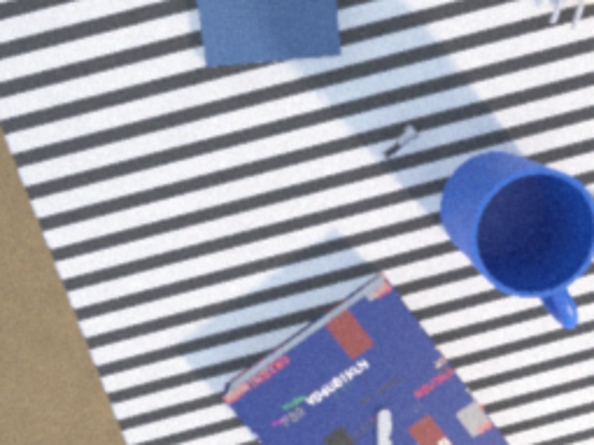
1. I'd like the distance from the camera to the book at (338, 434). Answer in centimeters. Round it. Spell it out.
Forty-six centimetres
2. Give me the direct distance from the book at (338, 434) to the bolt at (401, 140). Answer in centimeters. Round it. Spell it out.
Eighteen centimetres
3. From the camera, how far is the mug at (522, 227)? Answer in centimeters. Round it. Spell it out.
Forty-six centimetres
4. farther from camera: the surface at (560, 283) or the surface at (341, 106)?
The surface at (341, 106)
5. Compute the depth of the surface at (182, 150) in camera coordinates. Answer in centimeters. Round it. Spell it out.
Forty-six centimetres
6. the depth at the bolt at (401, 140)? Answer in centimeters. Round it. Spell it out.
Forty-five centimetres
